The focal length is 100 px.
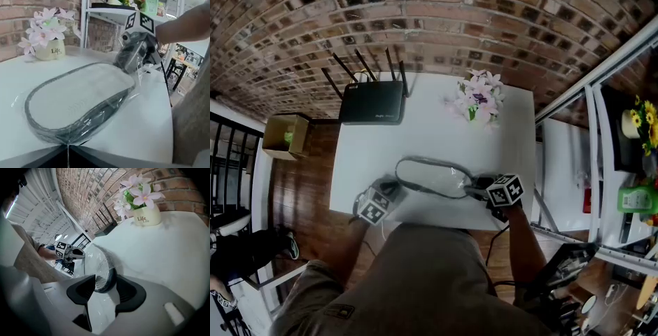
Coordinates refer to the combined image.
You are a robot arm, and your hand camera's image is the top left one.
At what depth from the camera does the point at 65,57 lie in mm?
391

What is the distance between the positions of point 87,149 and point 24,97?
6.21 inches

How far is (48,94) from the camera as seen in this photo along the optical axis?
0.566 ft

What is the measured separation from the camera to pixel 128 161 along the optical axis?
0.067 m

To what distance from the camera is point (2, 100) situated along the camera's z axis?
115mm

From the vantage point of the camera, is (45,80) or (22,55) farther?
(22,55)

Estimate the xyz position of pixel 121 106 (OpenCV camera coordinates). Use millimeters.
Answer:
(34, 44, 200)

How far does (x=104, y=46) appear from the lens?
126.9 cm

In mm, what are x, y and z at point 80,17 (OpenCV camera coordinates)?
(-150, -513, 665)

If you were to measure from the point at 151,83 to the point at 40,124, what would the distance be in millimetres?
344

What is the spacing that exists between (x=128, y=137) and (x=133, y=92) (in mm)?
134

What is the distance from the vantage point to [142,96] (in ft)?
0.827

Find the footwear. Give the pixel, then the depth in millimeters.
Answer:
[76,97], 193 millimeters

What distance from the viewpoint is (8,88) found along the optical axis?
0.149 metres

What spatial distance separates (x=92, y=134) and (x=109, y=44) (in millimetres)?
1414

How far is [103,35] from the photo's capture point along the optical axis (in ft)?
3.731

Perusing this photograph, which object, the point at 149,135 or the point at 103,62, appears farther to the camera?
the point at 103,62

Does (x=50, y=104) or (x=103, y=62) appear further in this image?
(x=103, y=62)
